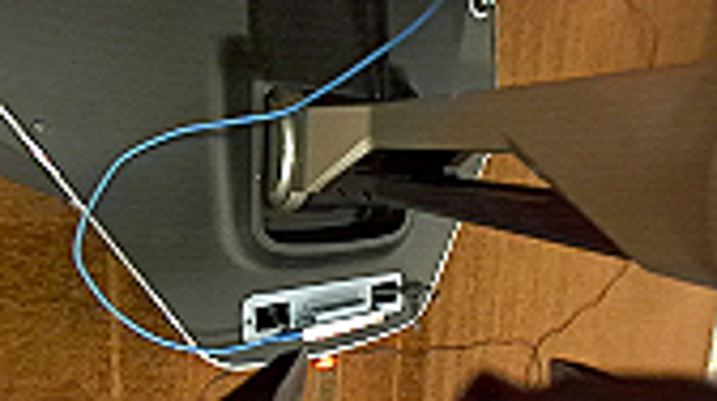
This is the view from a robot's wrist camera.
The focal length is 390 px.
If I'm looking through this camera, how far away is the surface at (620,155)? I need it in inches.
5.4 in

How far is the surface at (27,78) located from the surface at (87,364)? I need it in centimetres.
52.3 cm

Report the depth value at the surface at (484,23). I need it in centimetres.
62.9 cm

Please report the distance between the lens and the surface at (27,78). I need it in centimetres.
32.7 cm

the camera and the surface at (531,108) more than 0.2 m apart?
Nope

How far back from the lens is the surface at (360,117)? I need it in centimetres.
29.4 cm

